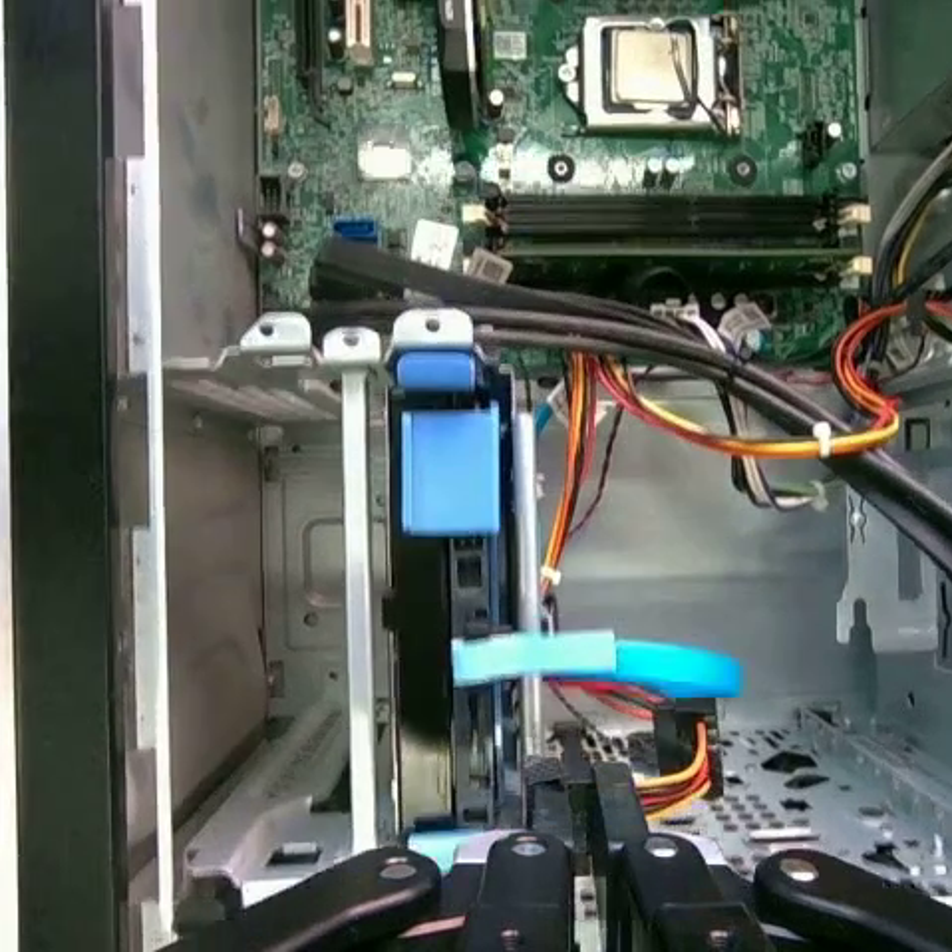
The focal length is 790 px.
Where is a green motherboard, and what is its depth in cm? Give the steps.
Pixel: (362, 152)
Endpoints: (261, 179), (859, 179)
Size in the image = 859 - 261 = 598 px
Actual size ≈ 24.1 cm
Depth = focal length * actual size / size in the image = 790 * 24.1 / 598 = 31.8 cm
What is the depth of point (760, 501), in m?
0.29
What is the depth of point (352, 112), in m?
0.31
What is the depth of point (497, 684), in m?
0.18
